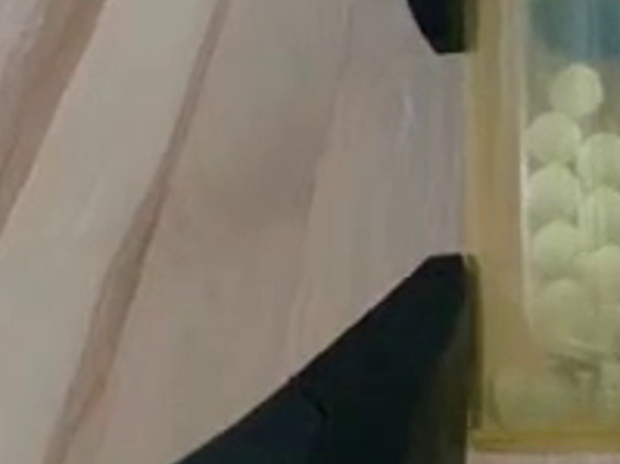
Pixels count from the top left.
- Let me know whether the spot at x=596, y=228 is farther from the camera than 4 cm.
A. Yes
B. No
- A
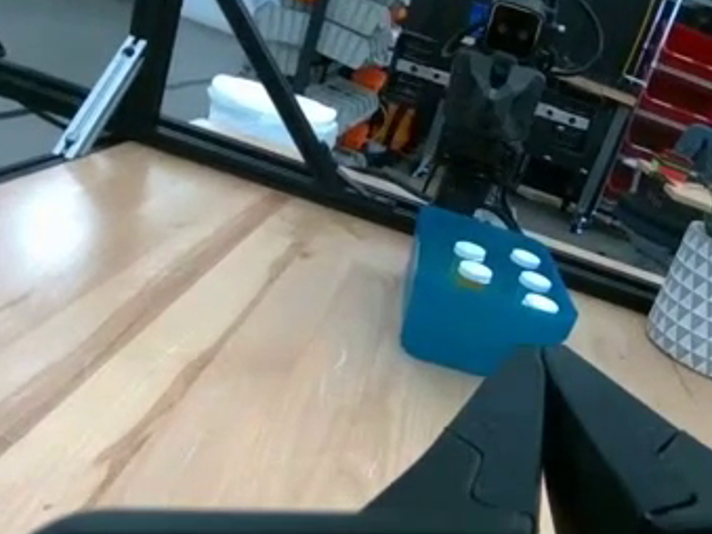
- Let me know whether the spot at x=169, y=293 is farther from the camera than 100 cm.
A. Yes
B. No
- B
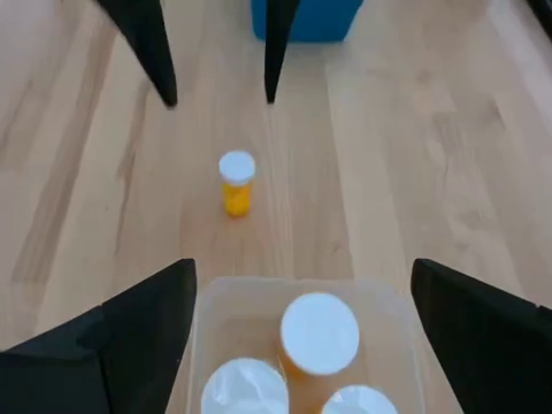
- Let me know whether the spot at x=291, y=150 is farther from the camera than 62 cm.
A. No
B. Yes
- A
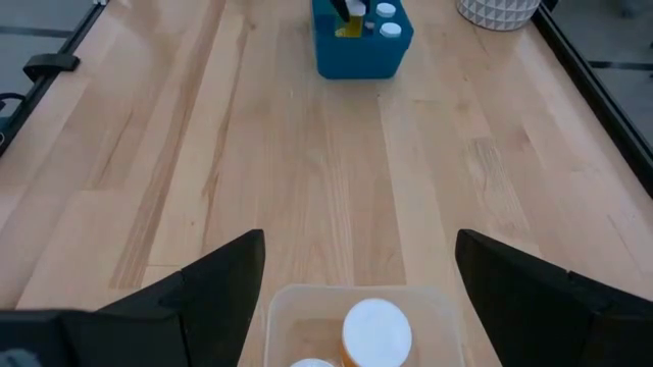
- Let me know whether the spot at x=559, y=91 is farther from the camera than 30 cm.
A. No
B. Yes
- B
